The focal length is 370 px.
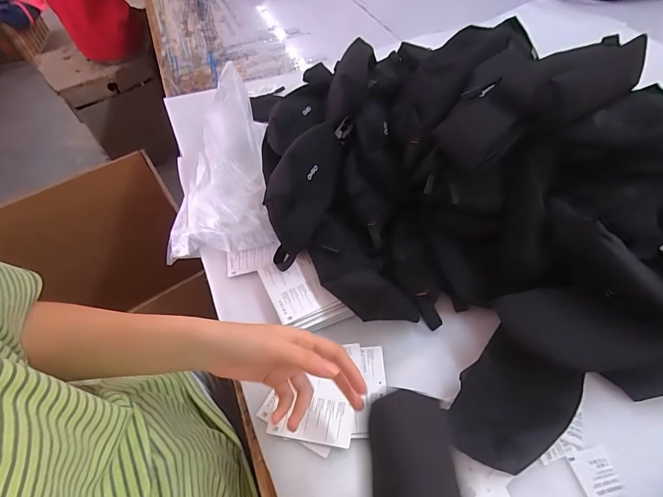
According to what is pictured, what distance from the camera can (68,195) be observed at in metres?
1.09

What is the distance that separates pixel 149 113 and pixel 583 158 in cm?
165.5

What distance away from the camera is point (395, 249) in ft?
1.59

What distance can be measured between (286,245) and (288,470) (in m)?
0.26

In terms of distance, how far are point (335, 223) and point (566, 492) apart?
0.38 m

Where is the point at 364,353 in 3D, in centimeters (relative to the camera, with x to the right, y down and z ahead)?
(4.0, 12.8, 44.4)

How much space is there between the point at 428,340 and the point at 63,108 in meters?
2.75

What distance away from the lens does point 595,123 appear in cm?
40.0

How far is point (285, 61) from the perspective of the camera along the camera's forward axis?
3.005ft

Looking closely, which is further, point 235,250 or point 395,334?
point 235,250

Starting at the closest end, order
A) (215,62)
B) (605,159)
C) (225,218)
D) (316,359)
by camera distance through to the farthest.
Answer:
(316,359) < (605,159) < (225,218) < (215,62)

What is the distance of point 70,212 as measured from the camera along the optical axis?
3.610ft

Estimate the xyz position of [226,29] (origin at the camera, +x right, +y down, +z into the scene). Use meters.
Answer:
(-0.298, -0.624, 1.044)

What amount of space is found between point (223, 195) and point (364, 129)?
22.4cm

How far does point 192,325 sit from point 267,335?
0.246 feet

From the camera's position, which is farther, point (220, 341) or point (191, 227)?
point (191, 227)

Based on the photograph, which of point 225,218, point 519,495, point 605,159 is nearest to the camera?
point 519,495

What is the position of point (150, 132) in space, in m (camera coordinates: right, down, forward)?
(-0.798, -0.513, 1.613)

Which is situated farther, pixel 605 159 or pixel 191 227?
pixel 191 227

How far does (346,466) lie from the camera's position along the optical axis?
37.3 centimetres

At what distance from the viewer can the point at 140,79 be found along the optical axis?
1.53 m

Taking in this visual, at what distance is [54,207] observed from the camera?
3.582ft

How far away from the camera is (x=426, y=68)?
0.52 m
